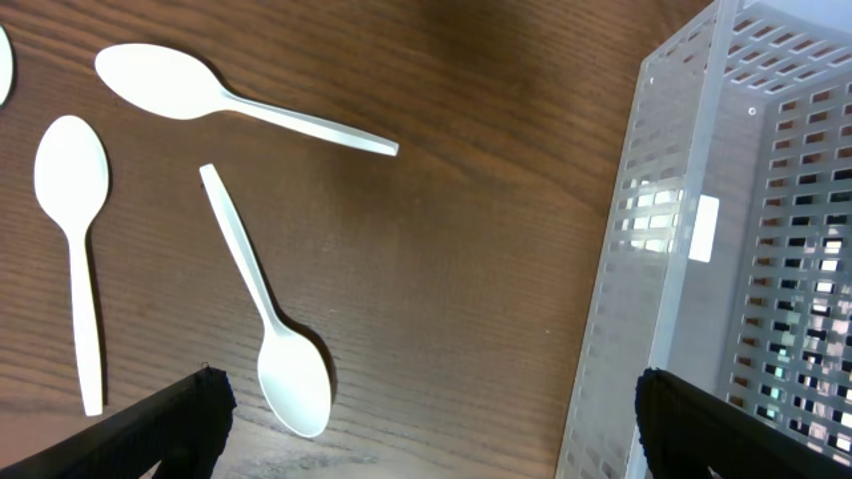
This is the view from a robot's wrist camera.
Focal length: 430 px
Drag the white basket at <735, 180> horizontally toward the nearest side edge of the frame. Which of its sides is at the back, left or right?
Left
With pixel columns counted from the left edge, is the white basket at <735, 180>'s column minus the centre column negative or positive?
Positive
